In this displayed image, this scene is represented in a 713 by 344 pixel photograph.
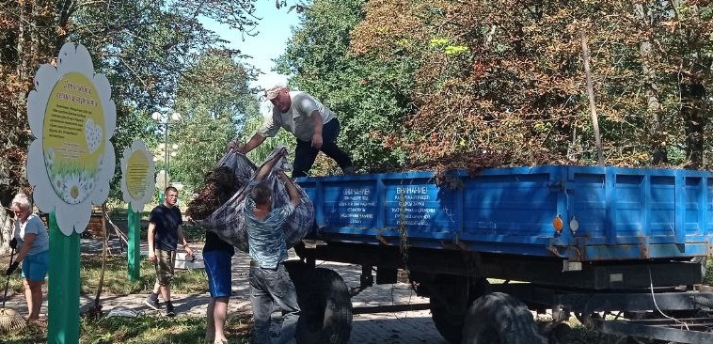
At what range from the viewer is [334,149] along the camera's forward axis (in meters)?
8.67

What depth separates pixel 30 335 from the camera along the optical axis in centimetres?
882

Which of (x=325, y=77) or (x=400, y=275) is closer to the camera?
(x=400, y=275)

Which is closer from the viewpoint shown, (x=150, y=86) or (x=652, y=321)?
(x=652, y=321)

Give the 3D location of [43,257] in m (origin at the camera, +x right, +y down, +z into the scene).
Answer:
(-3.57, 0.97, 9.45)

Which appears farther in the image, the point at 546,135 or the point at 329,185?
the point at 546,135

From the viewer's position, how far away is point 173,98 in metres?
23.5

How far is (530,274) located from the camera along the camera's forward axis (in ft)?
19.4

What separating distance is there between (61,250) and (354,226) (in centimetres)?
294

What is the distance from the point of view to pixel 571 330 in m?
6.36

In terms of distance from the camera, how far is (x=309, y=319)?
8.26 metres

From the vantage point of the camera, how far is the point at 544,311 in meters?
6.30

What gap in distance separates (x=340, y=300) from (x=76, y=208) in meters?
3.05

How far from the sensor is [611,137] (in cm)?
1528

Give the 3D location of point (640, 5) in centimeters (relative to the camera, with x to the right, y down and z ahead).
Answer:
(474, -279, 1382)

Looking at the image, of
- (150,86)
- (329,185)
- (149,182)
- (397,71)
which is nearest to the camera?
(329,185)

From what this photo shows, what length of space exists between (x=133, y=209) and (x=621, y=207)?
7.97 metres

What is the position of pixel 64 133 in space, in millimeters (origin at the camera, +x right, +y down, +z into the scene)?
(-1933, -252, 5489)

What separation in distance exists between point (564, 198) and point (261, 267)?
2.91 meters

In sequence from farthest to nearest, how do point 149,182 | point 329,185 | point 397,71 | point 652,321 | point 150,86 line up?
1. point 397,71
2. point 150,86
3. point 149,182
4. point 329,185
5. point 652,321

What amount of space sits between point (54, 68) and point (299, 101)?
310cm

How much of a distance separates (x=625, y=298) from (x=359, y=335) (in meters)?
4.33

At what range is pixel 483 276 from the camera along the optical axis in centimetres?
639
